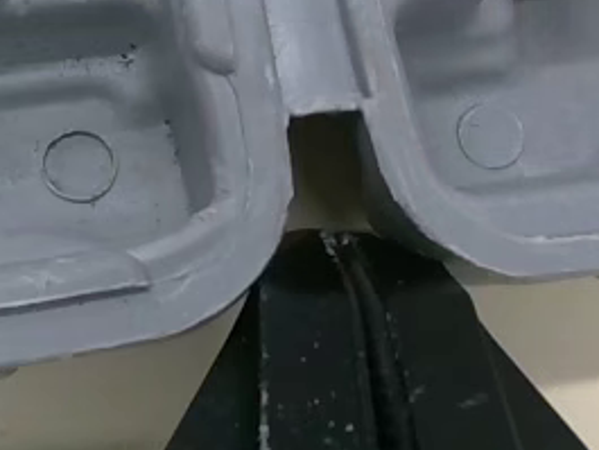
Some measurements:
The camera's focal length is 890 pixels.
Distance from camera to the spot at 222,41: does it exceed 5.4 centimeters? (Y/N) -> Y
